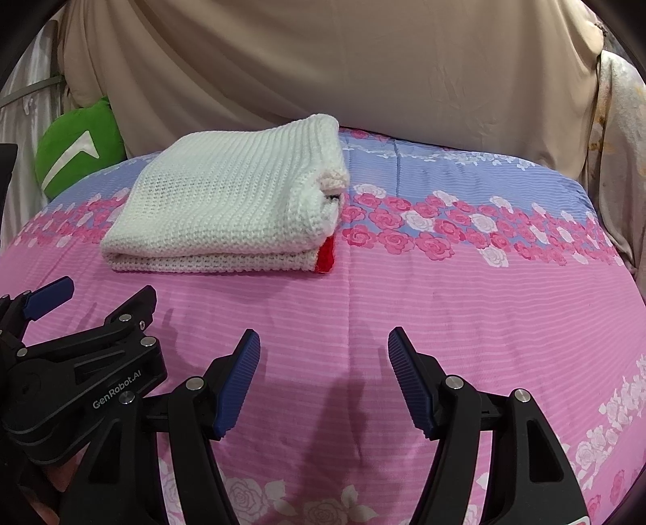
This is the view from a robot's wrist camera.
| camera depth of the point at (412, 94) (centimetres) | 34.9 |
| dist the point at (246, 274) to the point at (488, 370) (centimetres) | 18.7 |
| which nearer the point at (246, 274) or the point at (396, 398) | point at (396, 398) |
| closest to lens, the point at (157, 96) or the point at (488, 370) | point at (488, 370) |
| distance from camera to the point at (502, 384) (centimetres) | 11.6 |
